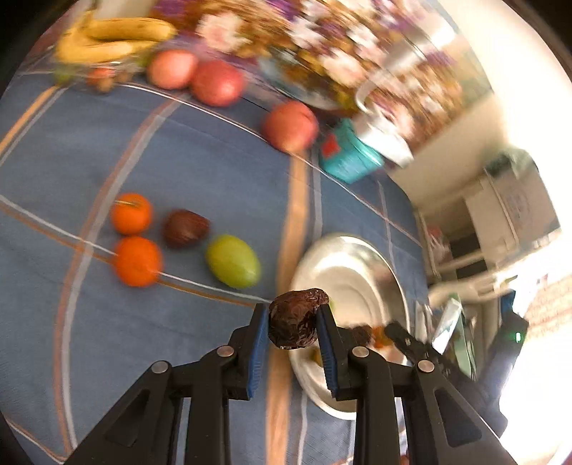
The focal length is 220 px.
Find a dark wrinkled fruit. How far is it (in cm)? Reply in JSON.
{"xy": [183, 228], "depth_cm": 16.3}
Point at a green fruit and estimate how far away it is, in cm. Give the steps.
Position in the image: (231, 259)
Opposite edges: (214, 240), (253, 285)
Apparent size = sqrt((253 - 214)**2 + (285 - 240)**2) = 60 px
Physical size ~ 5.1 cm
Distance = focal length * physical size / apparent size = 220 * 5.1 / 60 = 18.7 cm
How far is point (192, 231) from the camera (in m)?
0.168
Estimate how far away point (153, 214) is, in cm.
17.1
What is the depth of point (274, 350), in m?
0.201
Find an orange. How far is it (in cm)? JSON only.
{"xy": [138, 262], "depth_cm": 13.0}
